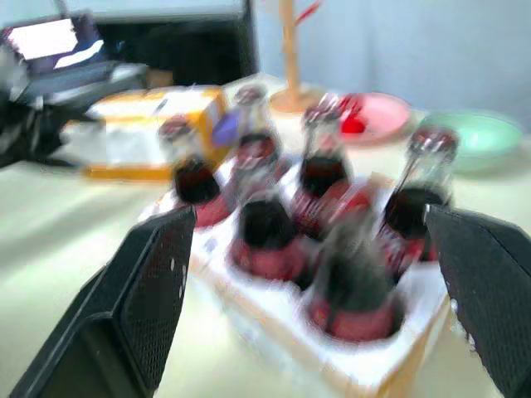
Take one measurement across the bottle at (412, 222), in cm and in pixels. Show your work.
Actual span ≈ 10.5 cm
Edges: (400, 276), (436, 127)
Span in the image = √((436 - 400)² + (276 - 127)²) = 153 px
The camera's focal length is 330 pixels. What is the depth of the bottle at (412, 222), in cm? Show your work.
Distance = focal length · actual span / span in the image = 330 · 10.5 / 153 = 22.6 cm
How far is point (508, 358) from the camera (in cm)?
6.6
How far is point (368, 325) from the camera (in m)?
0.18
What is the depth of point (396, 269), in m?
0.23
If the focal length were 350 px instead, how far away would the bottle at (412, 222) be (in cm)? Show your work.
Distance = focal length · actual span / span in the image = 350 · 10.5 / 153 = 24.0 cm
